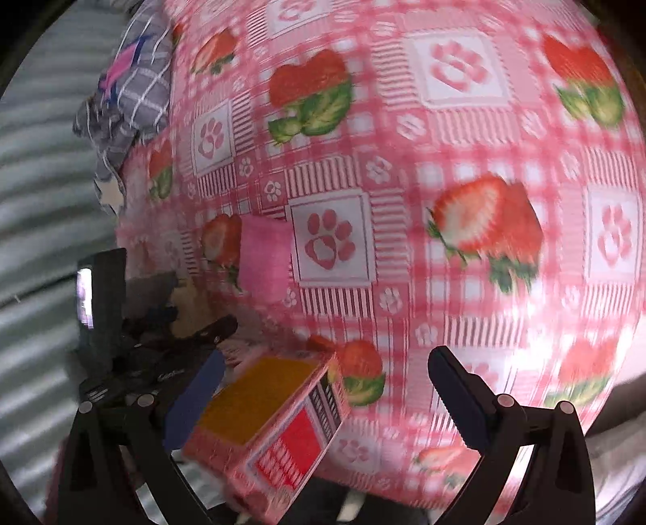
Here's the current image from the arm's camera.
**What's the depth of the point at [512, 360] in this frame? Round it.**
0.14 m

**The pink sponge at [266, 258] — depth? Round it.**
0.22 m

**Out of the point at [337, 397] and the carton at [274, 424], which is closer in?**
The carton at [274, 424]

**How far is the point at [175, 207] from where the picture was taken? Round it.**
0.27 m

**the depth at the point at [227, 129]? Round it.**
0.20 m

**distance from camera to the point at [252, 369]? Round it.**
0.21 m

